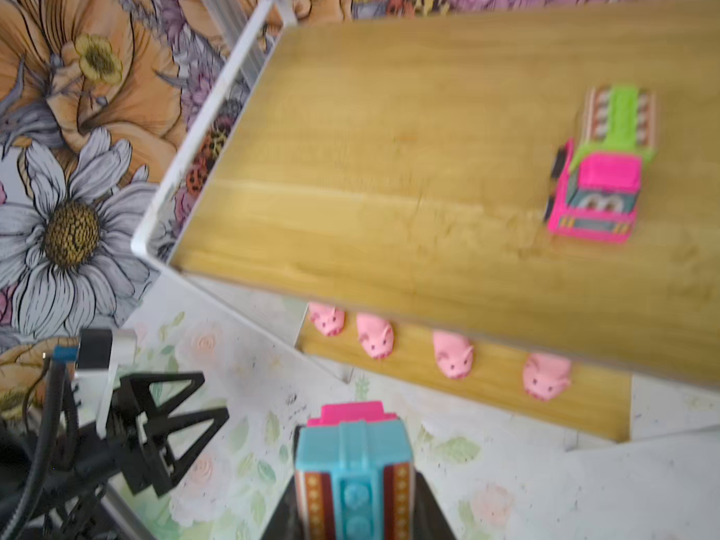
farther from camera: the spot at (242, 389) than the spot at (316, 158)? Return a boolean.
True
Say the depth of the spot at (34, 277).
The spot at (34, 277) has a depth from the camera of 21.7 inches.
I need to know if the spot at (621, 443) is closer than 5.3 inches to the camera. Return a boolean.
False
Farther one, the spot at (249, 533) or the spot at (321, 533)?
Ranking the spot at (249, 533) and the spot at (321, 533) by depth, the farther comes out as the spot at (249, 533).
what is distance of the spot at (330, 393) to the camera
The estimated depth of the spot at (330, 393) from the camera is 19.2 inches.
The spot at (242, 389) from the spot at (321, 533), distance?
Between the spot at (242, 389) and the spot at (321, 533), the distance is 19.7 inches.
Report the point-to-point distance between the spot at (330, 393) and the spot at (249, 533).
As the crow flies, the spot at (330, 393) to the spot at (249, 533) is 7.6 inches.
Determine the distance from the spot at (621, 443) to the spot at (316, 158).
The straight-line distance between the spot at (621, 443) and the spot at (316, 158) is 11.5 inches.
